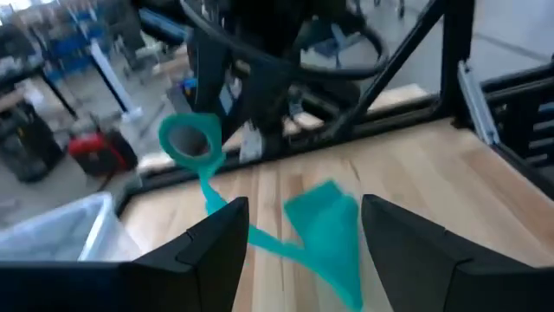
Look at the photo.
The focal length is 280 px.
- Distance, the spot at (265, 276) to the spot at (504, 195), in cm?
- approximately 34.6 centimeters
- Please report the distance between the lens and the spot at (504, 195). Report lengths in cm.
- approximately 37.9 centimeters
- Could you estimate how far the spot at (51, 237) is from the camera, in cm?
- approximately 40.6 centimeters
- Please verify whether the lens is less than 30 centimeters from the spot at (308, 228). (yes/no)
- no
